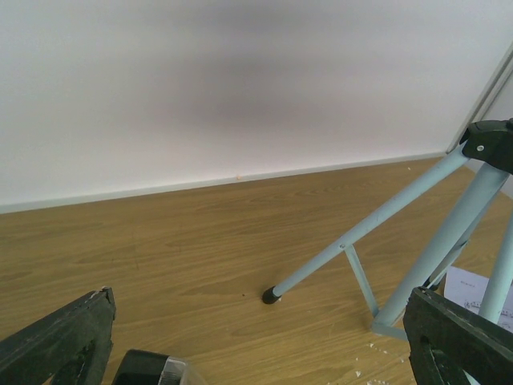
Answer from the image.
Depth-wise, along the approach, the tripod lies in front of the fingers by 15.0cm.
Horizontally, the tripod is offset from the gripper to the right.
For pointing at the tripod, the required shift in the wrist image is up.
